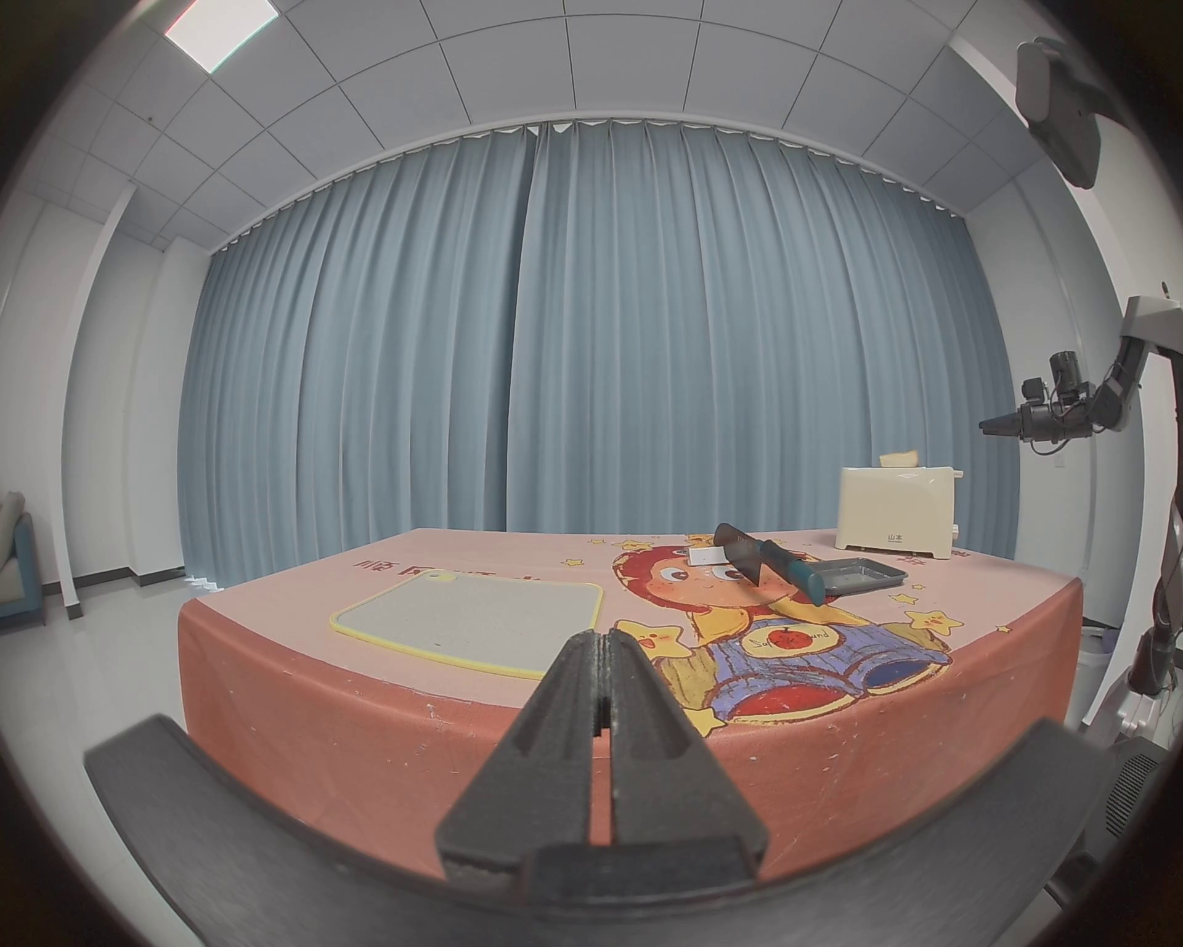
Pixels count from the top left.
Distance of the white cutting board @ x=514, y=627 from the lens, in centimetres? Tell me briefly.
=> Looking through the camera, the white cutting board @ x=514, y=627 is about 27.8cm away.
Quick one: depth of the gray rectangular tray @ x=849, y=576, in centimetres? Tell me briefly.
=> The range from the camera to the gray rectangular tray @ x=849, y=576 is 34.8cm.
